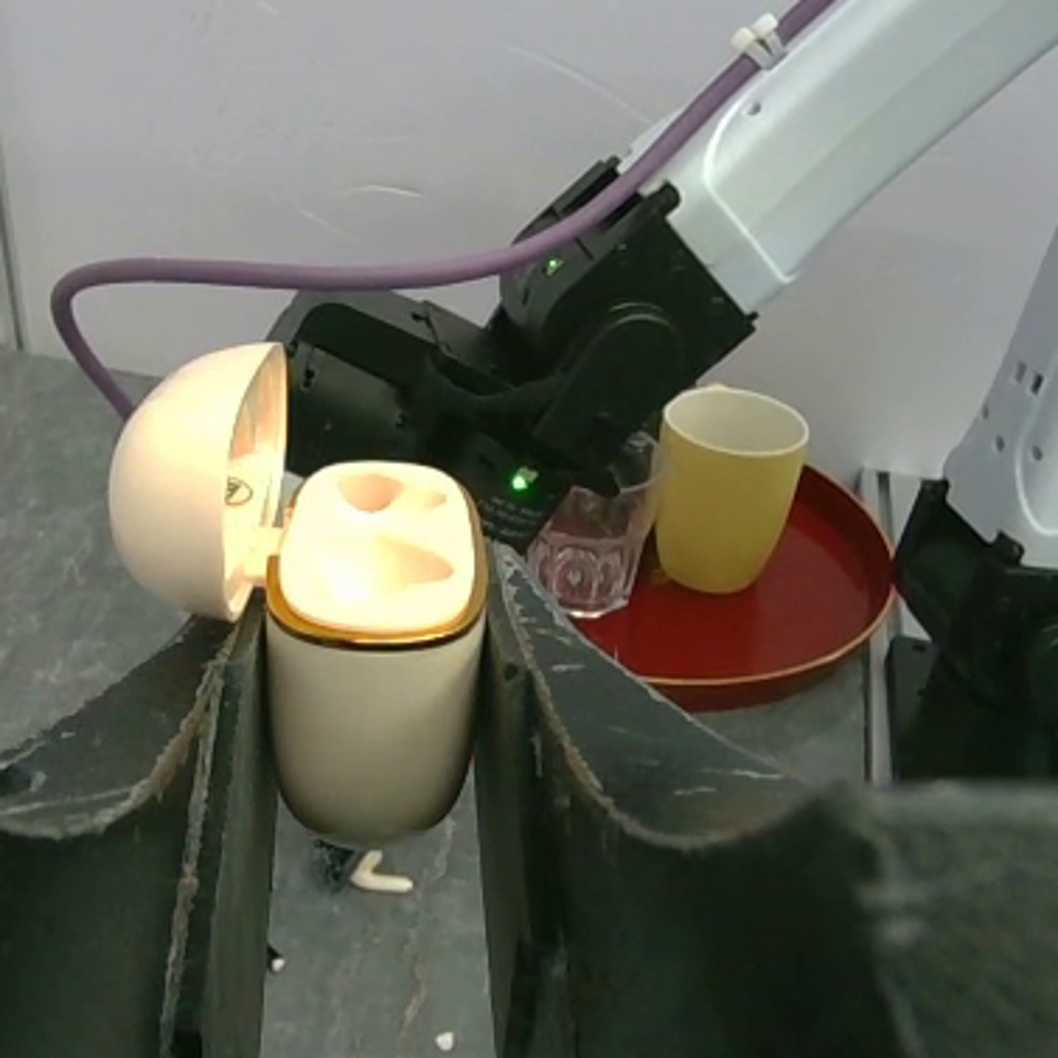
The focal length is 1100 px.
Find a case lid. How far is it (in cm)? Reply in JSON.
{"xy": [200, 447], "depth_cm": 10.6}
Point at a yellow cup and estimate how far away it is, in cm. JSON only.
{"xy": [736, 444], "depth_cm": 64.2}
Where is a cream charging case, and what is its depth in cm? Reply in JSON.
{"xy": [369, 571], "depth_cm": 11.3}
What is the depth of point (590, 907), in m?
0.061
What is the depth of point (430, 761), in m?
0.109
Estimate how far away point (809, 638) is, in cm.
61.4
